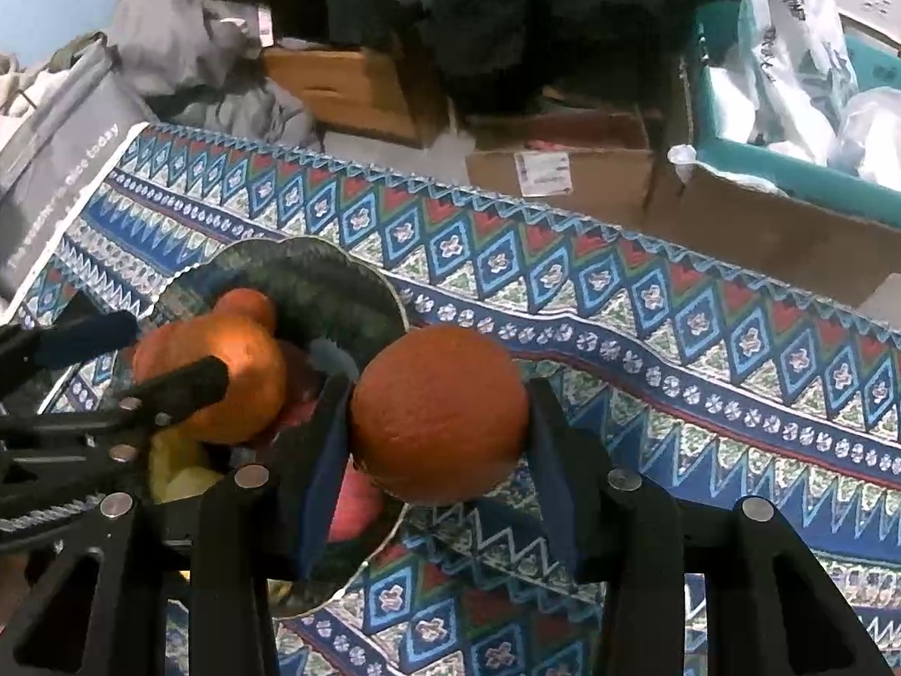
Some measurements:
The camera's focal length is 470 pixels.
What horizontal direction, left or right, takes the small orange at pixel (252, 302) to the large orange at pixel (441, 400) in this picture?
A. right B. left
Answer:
A
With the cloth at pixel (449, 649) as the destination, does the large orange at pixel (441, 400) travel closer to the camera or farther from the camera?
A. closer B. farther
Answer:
B
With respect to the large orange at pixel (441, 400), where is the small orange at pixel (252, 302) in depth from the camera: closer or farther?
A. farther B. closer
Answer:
A
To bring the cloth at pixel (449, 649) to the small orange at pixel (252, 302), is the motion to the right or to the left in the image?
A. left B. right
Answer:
A
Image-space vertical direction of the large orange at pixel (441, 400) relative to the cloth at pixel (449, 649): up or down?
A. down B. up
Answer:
B
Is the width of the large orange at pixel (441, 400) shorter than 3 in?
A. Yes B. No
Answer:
A
